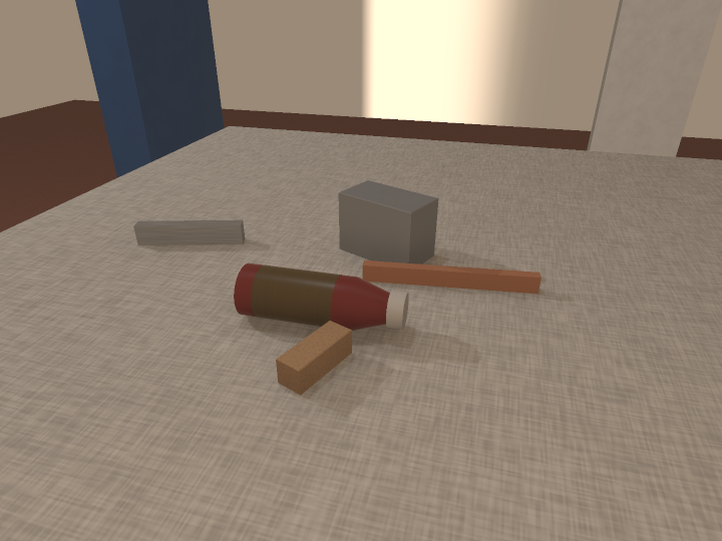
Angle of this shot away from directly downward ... 61°
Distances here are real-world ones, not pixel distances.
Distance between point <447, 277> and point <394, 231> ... 6.8 cm
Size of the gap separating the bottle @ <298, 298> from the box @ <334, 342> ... 0.5 cm
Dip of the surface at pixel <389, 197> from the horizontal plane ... 0°
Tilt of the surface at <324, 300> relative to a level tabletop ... 57°
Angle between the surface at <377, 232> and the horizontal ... 90°
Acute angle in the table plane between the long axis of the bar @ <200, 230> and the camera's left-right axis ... 2°
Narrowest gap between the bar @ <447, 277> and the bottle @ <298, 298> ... 5.4 cm
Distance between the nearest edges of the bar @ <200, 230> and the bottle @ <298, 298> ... 11.9 cm
